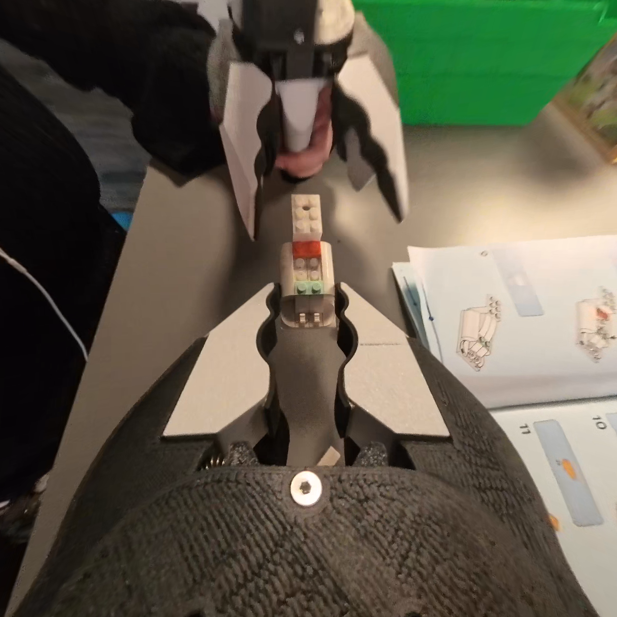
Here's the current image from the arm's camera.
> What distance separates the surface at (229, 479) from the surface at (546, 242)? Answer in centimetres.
26.4 cm
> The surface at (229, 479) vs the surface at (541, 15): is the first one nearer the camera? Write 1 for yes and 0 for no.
1
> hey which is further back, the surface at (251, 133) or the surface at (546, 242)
the surface at (546, 242)
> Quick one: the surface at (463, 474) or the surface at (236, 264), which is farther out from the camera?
the surface at (236, 264)
